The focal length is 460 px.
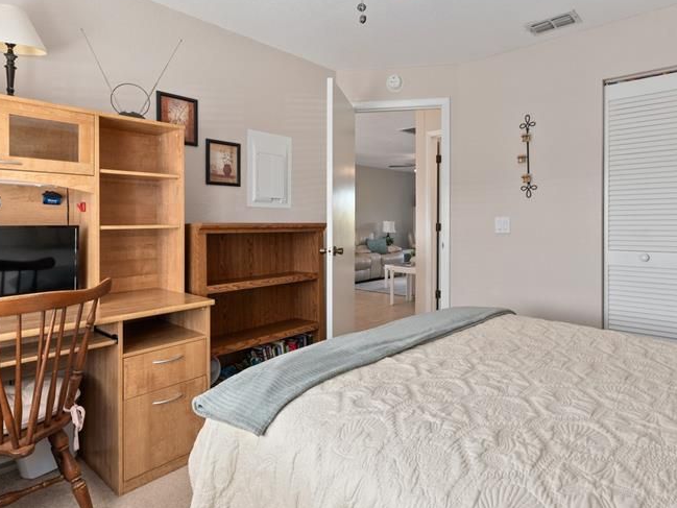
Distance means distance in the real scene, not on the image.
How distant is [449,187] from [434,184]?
1.49m

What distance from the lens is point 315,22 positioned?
2.75 m

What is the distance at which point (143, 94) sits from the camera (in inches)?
103

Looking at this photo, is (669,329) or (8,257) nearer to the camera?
(8,257)

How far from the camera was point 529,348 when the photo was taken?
1.63 meters

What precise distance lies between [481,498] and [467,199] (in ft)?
9.24

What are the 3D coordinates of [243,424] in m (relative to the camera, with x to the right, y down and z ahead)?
(-0.23, 0.42, 1.21)

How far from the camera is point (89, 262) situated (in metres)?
2.23

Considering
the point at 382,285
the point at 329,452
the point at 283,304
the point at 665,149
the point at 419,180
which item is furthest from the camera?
the point at 382,285

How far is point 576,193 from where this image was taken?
2843 mm

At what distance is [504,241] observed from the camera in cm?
322

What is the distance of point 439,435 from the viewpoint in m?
1.02

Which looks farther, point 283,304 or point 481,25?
point 283,304

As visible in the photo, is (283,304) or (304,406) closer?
(304,406)

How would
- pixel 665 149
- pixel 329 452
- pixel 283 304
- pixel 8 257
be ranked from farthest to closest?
pixel 283 304
pixel 665 149
pixel 8 257
pixel 329 452

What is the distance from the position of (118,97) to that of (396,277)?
6437 millimetres

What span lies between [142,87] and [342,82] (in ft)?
5.32

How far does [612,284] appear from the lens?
2.74 meters

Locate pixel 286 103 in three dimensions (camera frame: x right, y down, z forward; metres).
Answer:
(-0.37, -1.11, 3.32)

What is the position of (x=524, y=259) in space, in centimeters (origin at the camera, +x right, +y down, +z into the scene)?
(133, 3, 313)

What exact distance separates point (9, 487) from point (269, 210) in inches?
76.1

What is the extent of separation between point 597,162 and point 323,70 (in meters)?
2.14

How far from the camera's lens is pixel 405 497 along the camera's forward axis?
0.88 metres
